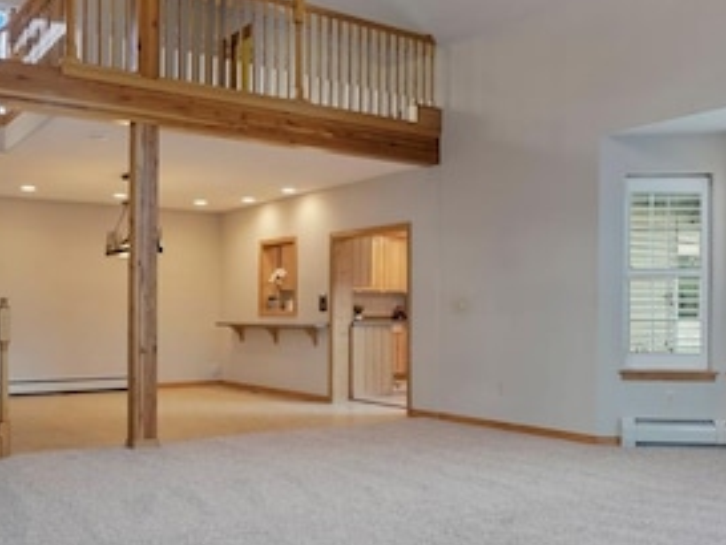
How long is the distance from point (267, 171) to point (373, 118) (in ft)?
5.28

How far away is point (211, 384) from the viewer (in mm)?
11958

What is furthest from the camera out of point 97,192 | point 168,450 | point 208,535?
point 97,192

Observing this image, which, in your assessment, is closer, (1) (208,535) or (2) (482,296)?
(1) (208,535)

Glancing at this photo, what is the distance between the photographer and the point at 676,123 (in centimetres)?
654

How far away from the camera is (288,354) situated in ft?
35.2

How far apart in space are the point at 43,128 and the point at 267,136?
1.87 m

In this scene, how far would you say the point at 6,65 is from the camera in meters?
5.79

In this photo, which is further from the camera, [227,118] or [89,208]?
[89,208]

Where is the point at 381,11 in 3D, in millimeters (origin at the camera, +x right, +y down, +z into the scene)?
(181, -2572, 8275)

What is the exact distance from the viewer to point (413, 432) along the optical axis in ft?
24.6

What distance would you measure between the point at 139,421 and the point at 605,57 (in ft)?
15.6

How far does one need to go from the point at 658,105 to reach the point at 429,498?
361cm

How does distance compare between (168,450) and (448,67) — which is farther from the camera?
(448,67)

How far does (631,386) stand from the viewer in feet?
22.6

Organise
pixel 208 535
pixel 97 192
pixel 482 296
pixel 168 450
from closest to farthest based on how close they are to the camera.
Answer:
pixel 208 535 → pixel 168 450 → pixel 482 296 → pixel 97 192

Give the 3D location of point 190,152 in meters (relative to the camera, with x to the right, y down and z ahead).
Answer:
(-1.63, -1.12, 7.84)

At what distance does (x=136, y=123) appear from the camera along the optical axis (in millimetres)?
6510

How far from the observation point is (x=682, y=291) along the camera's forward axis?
6.96 m

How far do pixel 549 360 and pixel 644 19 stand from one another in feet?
9.46

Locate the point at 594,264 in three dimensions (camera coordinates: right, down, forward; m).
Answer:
(1.90, -0.06, 6.89)

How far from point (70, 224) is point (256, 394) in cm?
344

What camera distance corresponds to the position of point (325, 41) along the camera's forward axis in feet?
27.0
